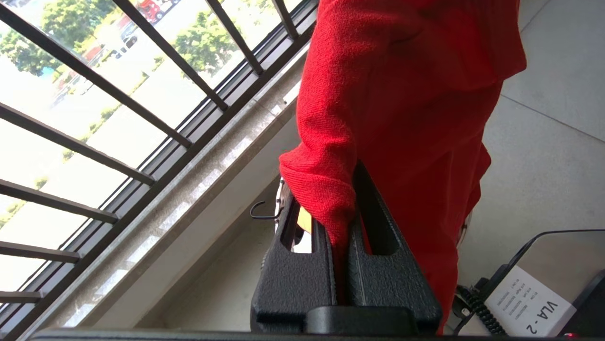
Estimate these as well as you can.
What's the range from the camera to the spot at pixel [45, 295]?
A: 725 mm
B: 2857 mm
C: 1439 mm
A
Can you tell me which is farther away, the spot at pixel [288, 42] or the spot at pixel [259, 246]?
A: the spot at pixel [288, 42]
B: the spot at pixel [259, 246]
B
Range to the spot at pixel [364, 65]?
A: 96 mm
B: 60 mm
A
Please identify which of the spot at pixel [118, 66] and the spot at pixel [468, 276] is nearest the camera.
A: the spot at pixel [468, 276]
B: the spot at pixel [118, 66]
B
how far between the spot at pixel [259, 246] and the spot at pixel [45, 295]
A: 538 mm
B: 244 mm
C: 111 mm
D: 1183 mm
A
Is the spot at pixel [121, 170] in excess of 300 mm from the lens?
A: Yes
B: No
A
Give the 3D distance separating the spot at pixel [468, 276] and the spot at pixel [118, 66].
A: 411 mm
B: 85 mm
C: 187 mm
D: 902 mm
D
